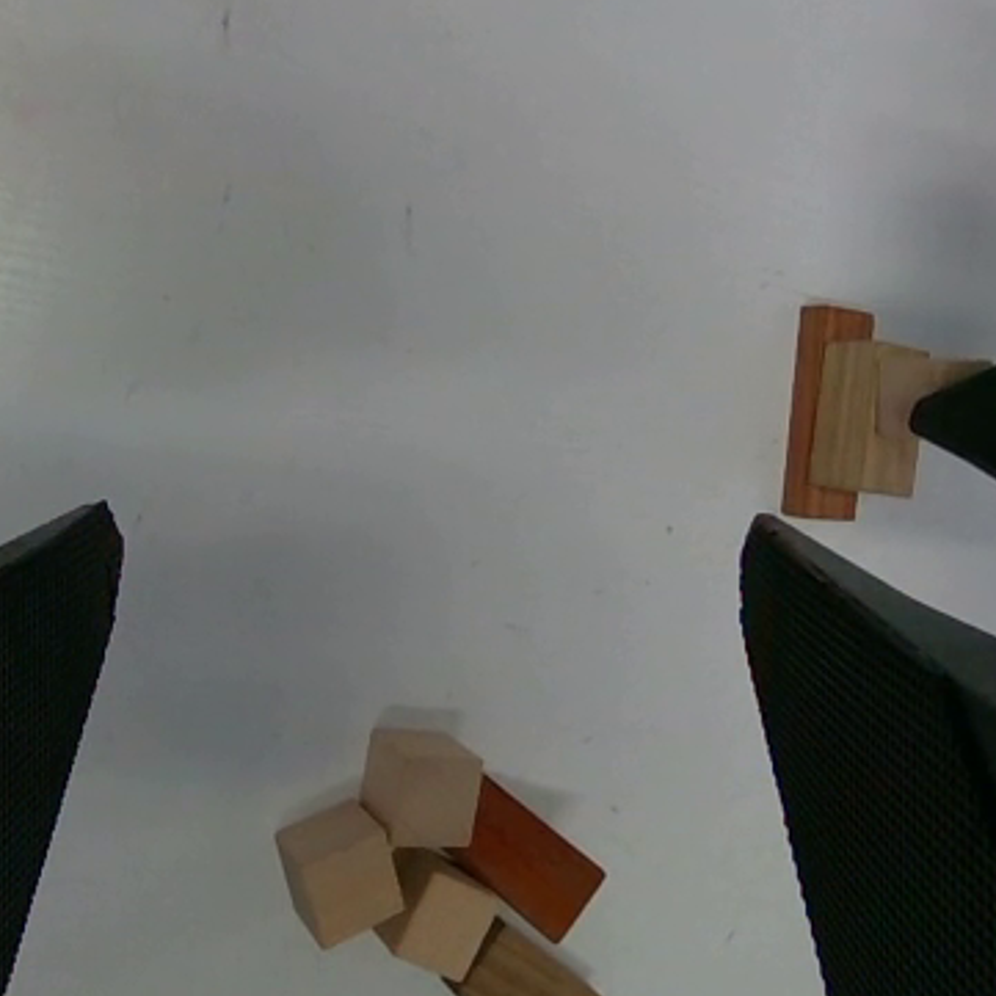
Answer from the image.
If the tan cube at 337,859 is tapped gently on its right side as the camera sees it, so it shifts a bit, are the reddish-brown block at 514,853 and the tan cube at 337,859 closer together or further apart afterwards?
further apart
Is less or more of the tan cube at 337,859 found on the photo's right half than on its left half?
less
